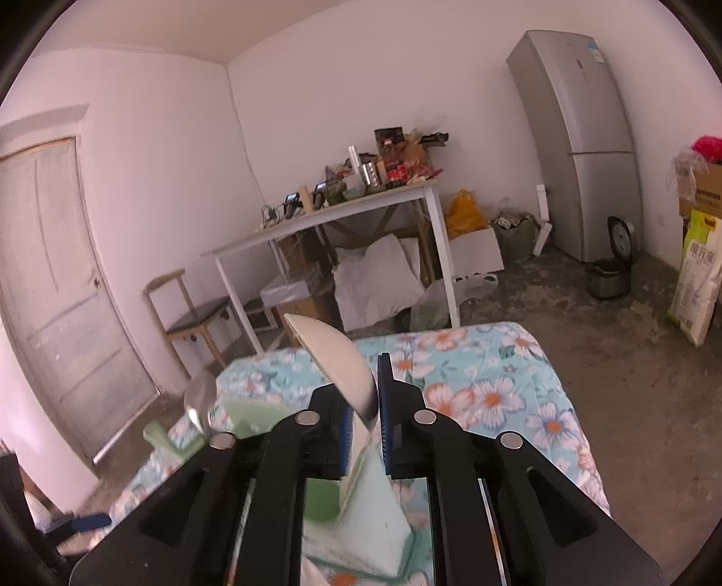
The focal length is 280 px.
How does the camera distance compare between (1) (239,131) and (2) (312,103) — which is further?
(1) (239,131)

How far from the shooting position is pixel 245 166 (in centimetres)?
224.6

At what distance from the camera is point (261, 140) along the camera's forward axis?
216.8 centimetres

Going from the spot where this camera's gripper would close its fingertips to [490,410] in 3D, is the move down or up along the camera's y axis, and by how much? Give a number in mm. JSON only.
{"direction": "down", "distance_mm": 76}

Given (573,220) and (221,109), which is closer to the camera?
(573,220)

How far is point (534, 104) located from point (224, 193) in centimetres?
251.8

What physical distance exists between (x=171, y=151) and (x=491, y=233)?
238.9 centimetres

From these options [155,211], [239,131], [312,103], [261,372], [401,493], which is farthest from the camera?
[239,131]

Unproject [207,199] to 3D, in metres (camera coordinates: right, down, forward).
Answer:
(-1.274, -0.773, 1.831)

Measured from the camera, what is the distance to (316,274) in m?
1.527

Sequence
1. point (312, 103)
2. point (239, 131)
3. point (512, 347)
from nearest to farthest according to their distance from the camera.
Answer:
point (512, 347), point (312, 103), point (239, 131)

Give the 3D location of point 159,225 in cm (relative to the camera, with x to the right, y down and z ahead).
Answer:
(-140.2, -47.8, 141.9)

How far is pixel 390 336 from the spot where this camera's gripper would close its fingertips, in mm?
288

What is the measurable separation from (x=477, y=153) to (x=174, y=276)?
2.281 m

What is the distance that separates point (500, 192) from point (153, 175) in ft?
8.345

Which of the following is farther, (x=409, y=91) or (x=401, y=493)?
(x=409, y=91)

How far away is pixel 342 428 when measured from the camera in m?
0.077

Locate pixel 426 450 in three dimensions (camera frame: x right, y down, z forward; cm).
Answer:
(1.6, 4.2, 6.6)

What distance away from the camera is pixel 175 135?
4.880 feet

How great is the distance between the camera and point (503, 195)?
182.8cm

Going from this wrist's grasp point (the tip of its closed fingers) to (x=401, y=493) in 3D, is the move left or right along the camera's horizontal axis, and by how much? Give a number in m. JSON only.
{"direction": "right", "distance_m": 0.027}

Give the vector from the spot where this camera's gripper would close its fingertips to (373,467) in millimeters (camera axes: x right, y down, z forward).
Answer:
(1, 40, -22)

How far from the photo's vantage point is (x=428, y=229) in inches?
68.02

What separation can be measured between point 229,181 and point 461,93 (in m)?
2.050

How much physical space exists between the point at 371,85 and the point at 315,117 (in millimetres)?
549

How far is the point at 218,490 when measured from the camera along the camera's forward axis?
0.147 ft

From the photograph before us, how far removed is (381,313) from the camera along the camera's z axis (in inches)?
62.79
